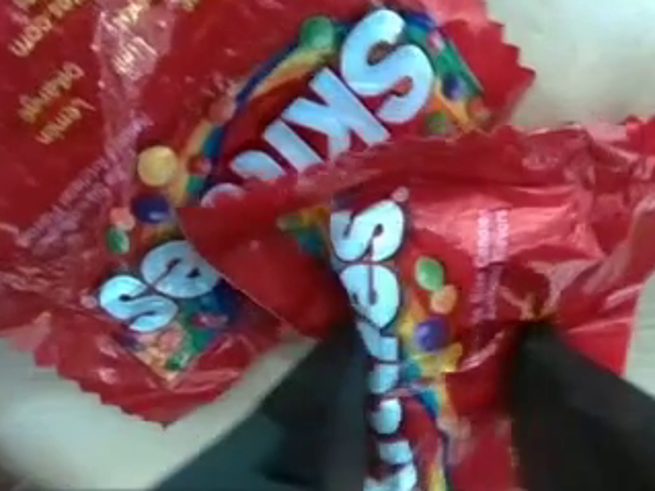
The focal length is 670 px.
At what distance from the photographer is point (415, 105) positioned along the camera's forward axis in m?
0.081

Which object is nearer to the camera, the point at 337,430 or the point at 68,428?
the point at 337,430

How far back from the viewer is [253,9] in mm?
78

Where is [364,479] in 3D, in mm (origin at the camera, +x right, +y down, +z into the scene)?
(5, 32, 91)

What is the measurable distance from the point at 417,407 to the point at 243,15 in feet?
0.177

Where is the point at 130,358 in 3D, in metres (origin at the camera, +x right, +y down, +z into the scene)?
(-0.025, 0.015, 0.089)

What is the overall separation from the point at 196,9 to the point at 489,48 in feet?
0.118

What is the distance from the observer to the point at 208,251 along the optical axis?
84 mm

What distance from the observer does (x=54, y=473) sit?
0.111 m

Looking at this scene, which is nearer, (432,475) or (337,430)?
(337,430)

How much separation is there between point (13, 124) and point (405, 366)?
0.177 ft

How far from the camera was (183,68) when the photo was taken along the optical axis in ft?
0.257

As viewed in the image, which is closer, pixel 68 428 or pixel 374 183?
pixel 374 183

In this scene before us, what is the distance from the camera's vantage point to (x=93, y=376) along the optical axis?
90 mm

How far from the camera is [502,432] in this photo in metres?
0.093

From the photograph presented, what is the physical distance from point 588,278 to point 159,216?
2.15 inches

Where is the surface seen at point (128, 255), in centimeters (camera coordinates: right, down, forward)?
(-2.4, 0.1, 8.4)

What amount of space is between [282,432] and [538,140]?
1.80 inches

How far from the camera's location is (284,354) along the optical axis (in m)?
0.101

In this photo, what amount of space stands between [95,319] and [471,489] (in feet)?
0.185

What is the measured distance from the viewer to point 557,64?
0.092 meters
